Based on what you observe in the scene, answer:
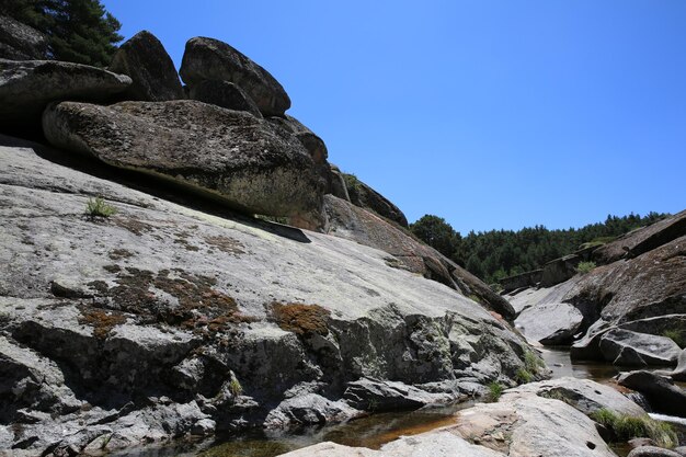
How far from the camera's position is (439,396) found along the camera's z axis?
8.88 m

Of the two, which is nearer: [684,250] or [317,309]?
[317,309]

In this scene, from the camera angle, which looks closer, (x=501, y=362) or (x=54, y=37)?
(x=501, y=362)

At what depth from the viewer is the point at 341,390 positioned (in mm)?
7703

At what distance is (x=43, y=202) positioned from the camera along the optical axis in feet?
28.0

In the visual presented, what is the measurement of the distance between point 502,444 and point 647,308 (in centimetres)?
2407

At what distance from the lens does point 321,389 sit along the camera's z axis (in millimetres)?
7418

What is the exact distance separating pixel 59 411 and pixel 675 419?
1204 cm

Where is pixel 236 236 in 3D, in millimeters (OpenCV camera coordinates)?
(-2479, 178, 10859)

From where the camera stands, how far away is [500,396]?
930cm

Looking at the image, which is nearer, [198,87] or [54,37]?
[198,87]

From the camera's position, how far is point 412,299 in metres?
11.7

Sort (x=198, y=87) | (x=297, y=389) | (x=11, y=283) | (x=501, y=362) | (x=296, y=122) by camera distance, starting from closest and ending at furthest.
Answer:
(x=11, y=283) < (x=297, y=389) < (x=501, y=362) < (x=198, y=87) < (x=296, y=122)

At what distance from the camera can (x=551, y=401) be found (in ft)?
27.6

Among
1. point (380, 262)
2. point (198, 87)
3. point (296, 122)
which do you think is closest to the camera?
point (380, 262)

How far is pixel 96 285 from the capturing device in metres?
6.57

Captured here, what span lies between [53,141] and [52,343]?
9691 millimetres

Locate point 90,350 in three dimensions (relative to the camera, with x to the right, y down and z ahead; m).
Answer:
(-3.06, 1.47, 5.67)

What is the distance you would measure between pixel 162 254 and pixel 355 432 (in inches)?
174

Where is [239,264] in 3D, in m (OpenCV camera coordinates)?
(-2.04, 0.71, 9.24)

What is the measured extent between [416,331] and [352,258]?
5.23 m

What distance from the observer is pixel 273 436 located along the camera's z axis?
6117 millimetres

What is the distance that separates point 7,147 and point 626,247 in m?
38.8
